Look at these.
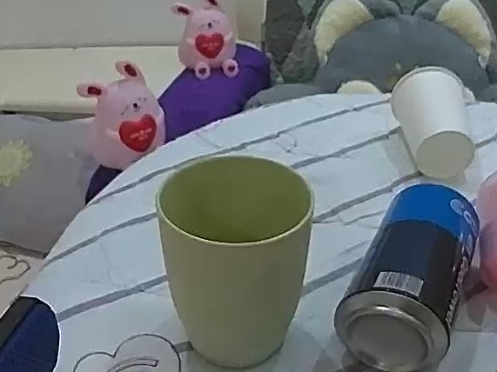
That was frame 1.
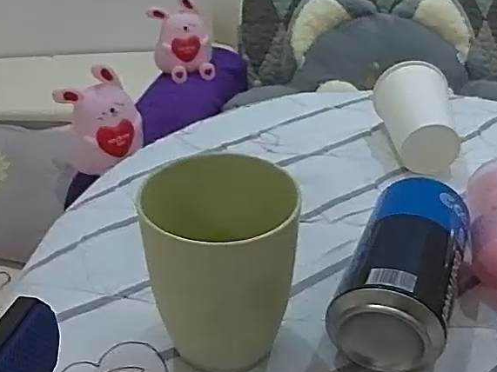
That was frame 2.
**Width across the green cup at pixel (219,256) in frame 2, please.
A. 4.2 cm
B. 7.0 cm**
B.

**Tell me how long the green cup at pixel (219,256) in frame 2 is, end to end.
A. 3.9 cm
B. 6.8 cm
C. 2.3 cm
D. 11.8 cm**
D.

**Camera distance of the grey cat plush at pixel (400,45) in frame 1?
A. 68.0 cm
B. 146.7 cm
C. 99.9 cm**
C.

